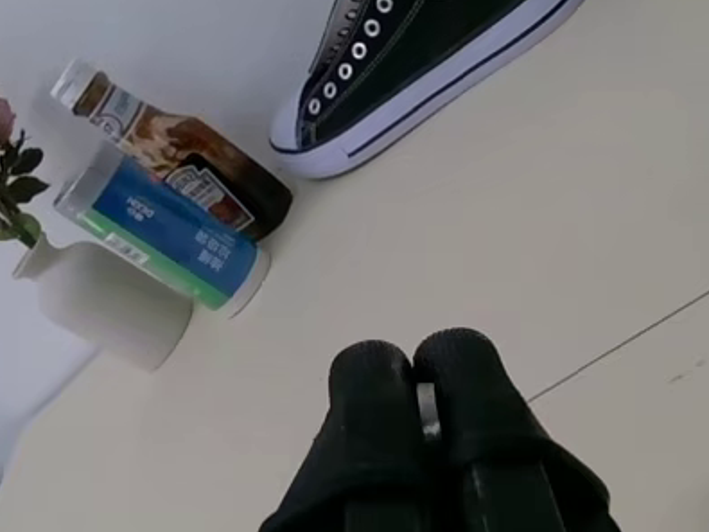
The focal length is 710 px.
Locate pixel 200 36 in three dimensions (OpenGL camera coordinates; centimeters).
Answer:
(-12.9, 19.2, -60.2)

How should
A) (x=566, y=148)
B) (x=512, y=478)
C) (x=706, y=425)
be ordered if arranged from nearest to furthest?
1. (x=512, y=478)
2. (x=706, y=425)
3. (x=566, y=148)

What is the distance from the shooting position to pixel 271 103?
0.638 meters

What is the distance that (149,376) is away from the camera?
24.69 inches

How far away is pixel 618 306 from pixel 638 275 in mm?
13

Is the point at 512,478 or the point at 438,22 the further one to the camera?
the point at 438,22

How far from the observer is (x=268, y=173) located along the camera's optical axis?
1.893 feet

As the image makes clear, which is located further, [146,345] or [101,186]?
[146,345]

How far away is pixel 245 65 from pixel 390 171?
0.215 meters

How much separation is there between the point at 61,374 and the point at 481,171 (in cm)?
65.9

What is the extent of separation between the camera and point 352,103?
49.5cm

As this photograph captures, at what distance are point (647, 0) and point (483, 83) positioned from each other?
0.109 meters

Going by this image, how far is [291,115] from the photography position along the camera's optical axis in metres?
0.553

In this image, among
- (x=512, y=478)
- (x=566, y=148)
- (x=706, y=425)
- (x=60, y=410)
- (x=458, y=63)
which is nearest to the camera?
(x=512, y=478)

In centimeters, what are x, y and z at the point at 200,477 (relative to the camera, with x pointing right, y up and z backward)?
(-9.7, -13.4, -43.7)

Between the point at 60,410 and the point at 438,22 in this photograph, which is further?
the point at 60,410

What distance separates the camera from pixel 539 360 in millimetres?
270

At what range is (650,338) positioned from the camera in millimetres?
236

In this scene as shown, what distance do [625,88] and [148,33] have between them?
417 mm

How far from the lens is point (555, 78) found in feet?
1.259

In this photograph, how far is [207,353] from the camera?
0.549 m

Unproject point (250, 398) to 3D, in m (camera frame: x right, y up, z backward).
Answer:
(-0.066, -0.085, -0.448)

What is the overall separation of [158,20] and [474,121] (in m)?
0.312
